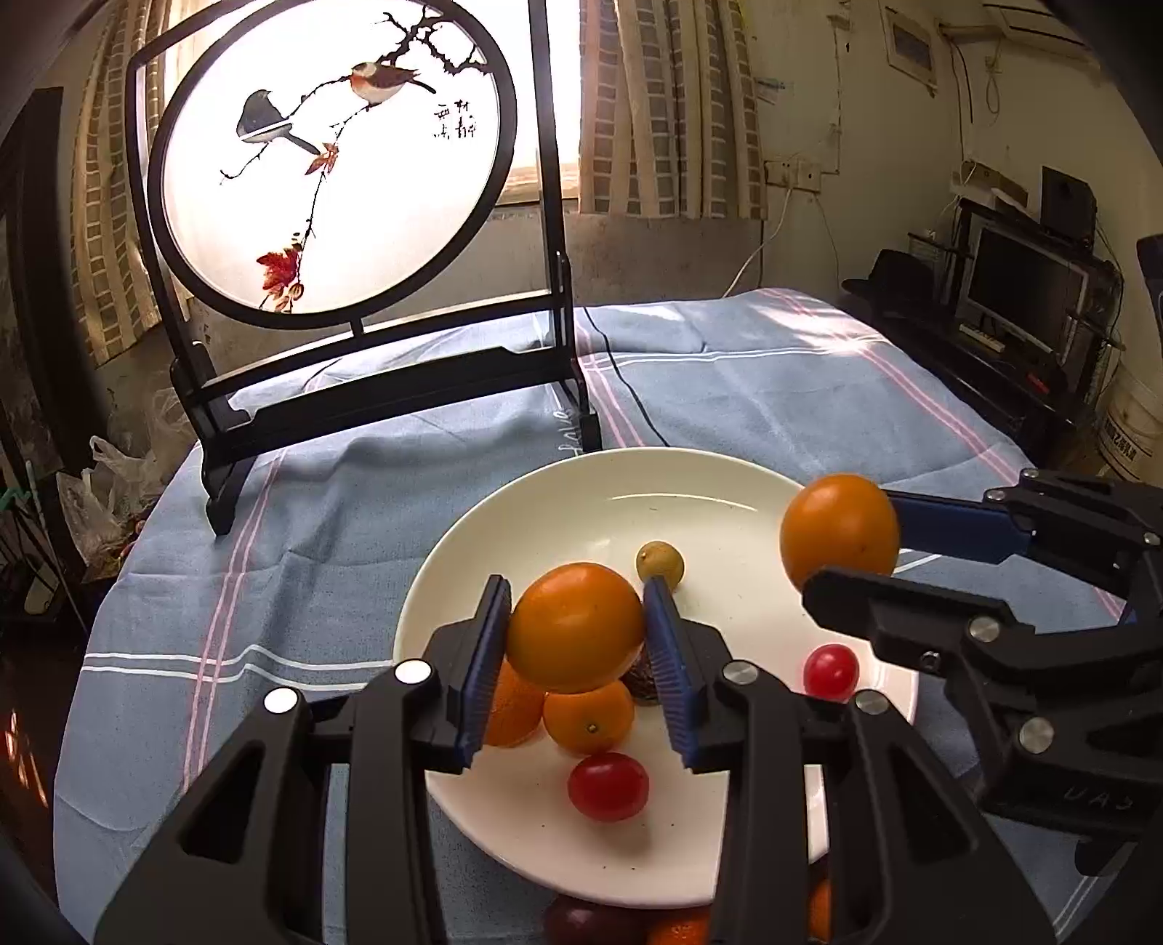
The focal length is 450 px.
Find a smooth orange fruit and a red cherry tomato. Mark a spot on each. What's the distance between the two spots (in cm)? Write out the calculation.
Smooth orange fruit: pixel (579, 624), depth ≈ 10.4 cm
Red cherry tomato: pixel (608, 786), depth ≈ 13.7 cm
Gap in the image plane ≈ 7.9 cm
Depth gap = 13.7 - 10.4 = 3.3 cm
Total distance = √(gap in the image plane² + depth gap²) = √(7.9² + 3.3²) = 8.6 cm
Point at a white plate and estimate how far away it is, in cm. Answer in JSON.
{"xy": [595, 507], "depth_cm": 27.7}
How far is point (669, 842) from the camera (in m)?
0.133
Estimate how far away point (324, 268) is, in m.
0.278
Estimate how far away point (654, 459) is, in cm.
28.6
